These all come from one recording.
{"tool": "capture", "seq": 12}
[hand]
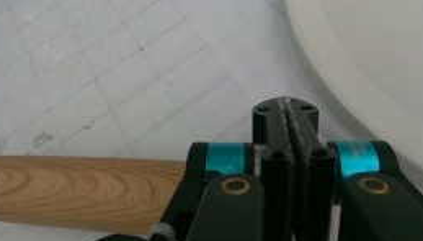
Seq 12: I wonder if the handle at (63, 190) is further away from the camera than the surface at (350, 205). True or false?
True
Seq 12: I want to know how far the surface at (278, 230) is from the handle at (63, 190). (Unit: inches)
Approximately 2.9 inches
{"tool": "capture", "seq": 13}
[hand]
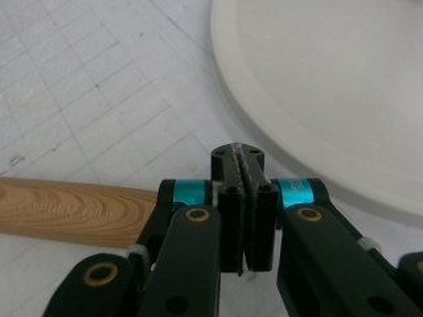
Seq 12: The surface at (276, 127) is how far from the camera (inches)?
Approximately 3.2 inches
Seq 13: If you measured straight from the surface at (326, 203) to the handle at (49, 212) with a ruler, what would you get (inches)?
Approximately 3.8 inches
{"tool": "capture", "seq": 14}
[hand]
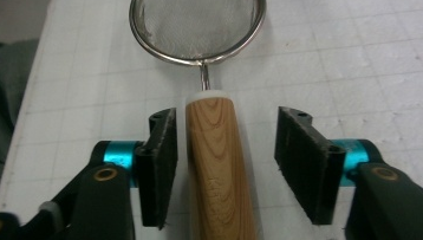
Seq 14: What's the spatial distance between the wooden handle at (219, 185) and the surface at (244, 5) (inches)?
Approximately 3.5 inches
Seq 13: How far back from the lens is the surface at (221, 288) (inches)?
Approximately 4.2 inches
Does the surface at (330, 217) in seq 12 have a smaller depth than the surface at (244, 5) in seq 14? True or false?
True
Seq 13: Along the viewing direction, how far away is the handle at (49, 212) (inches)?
Approximately 4.2 inches
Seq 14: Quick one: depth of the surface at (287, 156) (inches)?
Approximately 3.4 inches
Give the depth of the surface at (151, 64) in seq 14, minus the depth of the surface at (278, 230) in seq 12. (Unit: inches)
2.9 inches
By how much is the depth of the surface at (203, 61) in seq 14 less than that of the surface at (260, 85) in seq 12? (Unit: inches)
1.2 inches
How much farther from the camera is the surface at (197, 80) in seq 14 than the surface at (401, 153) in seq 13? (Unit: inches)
1.4 inches
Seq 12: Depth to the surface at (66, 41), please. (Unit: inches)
Approximately 7.0 inches
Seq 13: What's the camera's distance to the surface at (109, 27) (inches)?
Approximately 6.7 inches
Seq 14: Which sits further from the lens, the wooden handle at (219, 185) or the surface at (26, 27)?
The surface at (26, 27)
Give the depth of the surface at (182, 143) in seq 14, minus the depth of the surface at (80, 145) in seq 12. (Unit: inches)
-1.2 inches
